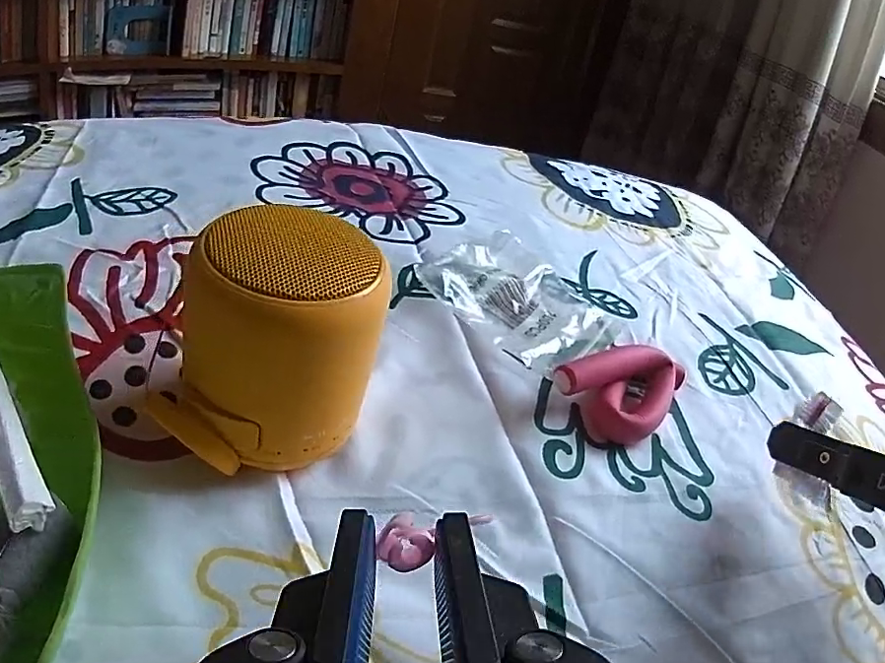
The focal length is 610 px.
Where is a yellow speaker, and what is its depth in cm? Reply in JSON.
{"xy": [286, 292], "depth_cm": 17.7}
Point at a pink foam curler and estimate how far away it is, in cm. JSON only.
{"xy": [614, 416], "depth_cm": 27.2}
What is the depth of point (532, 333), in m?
0.325
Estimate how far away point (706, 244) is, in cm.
49.8
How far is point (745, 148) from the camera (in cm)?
125.7
